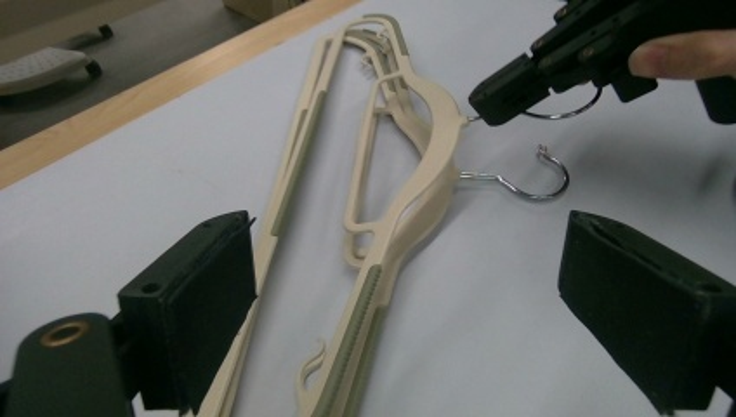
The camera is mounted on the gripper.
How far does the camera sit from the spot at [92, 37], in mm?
1751 millimeters.
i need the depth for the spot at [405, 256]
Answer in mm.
241 millimeters.
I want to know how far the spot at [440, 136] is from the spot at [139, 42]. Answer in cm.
193.9 centimeters.
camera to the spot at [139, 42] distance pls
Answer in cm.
169.6 centimeters.
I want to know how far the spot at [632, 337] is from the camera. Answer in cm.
7.4 centimeters.
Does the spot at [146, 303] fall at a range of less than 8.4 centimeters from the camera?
Yep.
